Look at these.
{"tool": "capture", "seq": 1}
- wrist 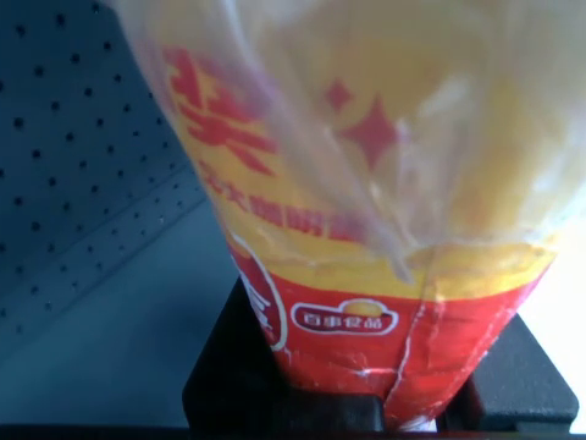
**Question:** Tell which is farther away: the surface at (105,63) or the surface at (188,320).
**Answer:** The surface at (188,320).

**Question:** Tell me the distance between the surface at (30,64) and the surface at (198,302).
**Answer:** 223 millimetres.

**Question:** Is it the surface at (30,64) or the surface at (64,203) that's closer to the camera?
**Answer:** The surface at (30,64).

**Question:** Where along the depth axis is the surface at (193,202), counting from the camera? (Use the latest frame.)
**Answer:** 437 millimetres.

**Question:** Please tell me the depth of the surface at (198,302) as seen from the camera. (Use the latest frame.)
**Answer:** 376 millimetres.

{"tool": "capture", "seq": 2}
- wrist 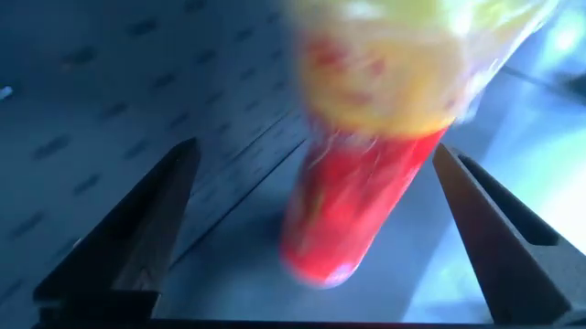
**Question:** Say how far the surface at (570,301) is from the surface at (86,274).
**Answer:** 107 millimetres.

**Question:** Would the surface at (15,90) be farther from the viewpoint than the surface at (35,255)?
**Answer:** No.

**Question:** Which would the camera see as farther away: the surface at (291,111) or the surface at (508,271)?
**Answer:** The surface at (291,111).

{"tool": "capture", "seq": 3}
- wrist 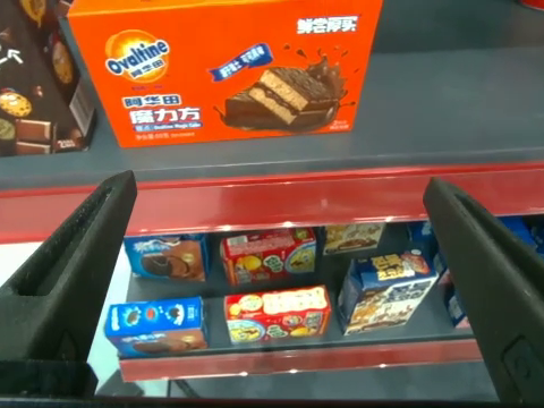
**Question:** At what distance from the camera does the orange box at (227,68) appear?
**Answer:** 217 millimetres.

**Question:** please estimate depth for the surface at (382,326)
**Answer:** 547 millimetres.

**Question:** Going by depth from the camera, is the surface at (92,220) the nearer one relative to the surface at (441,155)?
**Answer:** Yes.

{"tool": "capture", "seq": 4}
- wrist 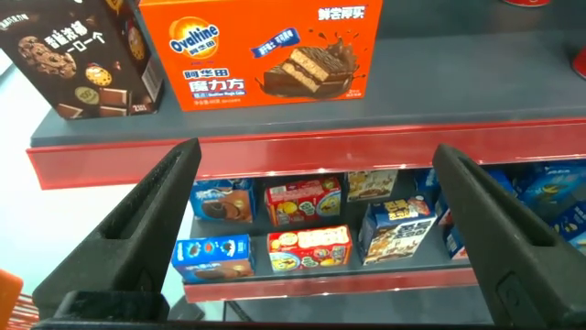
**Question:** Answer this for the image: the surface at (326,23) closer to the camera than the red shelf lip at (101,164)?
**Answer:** Yes.

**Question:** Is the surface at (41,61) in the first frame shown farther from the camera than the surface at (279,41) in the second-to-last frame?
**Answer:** Yes.

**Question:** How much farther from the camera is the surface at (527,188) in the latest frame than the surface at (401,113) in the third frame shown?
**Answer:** 287 millimetres.

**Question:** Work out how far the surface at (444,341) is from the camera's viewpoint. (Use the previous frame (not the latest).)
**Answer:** 546 millimetres.

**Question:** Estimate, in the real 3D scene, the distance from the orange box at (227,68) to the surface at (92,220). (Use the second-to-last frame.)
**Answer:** 147 millimetres.

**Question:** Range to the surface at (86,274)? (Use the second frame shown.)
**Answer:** 68 millimetres.

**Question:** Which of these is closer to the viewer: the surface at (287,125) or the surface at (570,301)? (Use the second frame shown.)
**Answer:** The surface at (570,301).

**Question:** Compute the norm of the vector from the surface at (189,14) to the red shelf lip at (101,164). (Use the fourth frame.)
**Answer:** 155 millimetres.

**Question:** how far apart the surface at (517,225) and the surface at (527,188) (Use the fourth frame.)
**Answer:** 613 millimetres.

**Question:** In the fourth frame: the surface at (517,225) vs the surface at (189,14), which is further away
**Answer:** The surface at (189,14).

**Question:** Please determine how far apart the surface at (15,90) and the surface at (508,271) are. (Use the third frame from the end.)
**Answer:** 151 millimetres.

